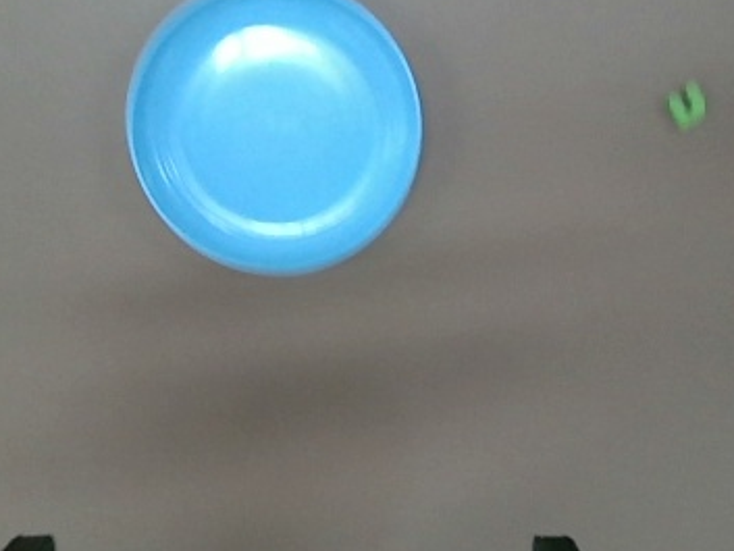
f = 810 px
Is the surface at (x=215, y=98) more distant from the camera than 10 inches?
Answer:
Yep
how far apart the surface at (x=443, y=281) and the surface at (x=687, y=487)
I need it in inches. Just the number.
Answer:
10.5
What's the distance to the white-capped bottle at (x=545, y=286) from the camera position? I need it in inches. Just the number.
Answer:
White-capped bottle not visible
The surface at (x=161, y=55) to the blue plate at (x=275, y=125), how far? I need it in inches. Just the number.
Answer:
3.5
